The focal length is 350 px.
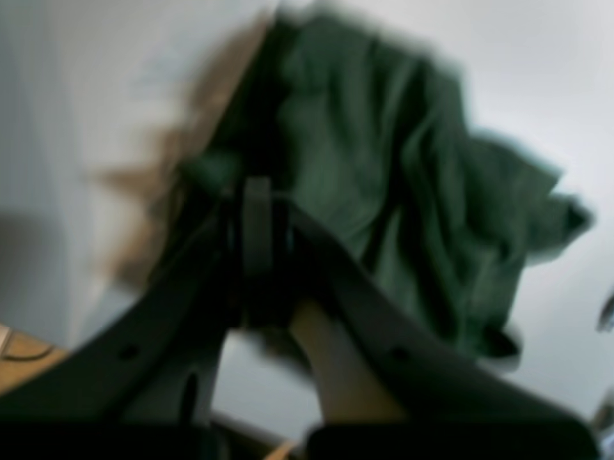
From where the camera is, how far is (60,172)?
0.651ft

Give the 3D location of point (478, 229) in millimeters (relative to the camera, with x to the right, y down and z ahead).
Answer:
(109, 0, 240)

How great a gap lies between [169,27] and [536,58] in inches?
10.67

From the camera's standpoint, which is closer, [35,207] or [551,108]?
[35,207]

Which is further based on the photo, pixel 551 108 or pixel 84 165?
pixel 551 108

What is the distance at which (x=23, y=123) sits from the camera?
18.9 centimetres

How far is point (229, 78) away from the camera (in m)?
0.227

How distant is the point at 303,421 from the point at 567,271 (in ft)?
0.799

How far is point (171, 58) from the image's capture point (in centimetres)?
21.4

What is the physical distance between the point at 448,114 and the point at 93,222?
239mm

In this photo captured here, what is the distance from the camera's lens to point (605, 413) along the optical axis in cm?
33.4

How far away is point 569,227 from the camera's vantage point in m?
0.290

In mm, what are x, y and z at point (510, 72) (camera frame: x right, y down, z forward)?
(152, -119, 284)

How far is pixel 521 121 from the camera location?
29.0 cm

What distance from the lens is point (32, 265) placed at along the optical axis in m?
0.197

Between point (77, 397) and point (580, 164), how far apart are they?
1.207ft

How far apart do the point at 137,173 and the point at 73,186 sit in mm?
38

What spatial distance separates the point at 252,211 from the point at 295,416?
21.8cm

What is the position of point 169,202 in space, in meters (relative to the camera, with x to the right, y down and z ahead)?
(-0.090, -0.018, 0.220)

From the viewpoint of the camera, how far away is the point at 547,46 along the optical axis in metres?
0.289
